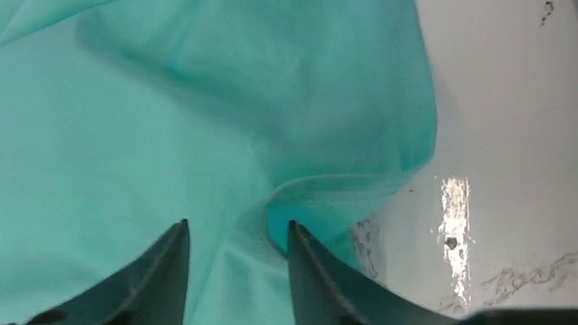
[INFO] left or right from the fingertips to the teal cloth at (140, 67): left
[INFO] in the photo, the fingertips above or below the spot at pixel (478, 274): above
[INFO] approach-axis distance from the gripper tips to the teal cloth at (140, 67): 0.09 metres
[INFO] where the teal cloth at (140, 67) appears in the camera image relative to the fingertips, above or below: above
